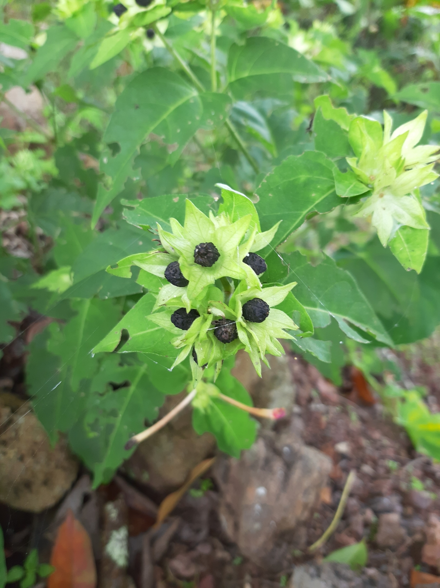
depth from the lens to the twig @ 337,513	24.8cm.
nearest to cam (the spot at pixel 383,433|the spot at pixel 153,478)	The spot at pixel 153,478.
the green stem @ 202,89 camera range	17.6cm.
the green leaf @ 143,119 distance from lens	15.2cm.
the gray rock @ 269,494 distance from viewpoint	23.1cm.
